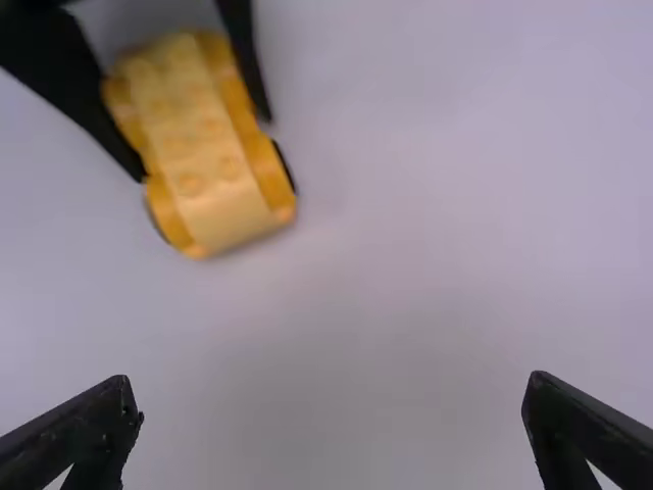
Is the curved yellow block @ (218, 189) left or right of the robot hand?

Left, I think.

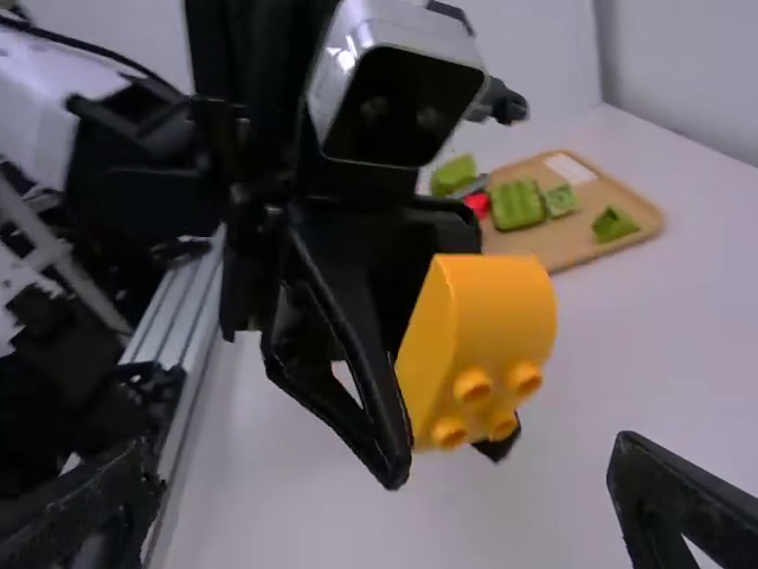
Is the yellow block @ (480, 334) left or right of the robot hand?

Right, I think.

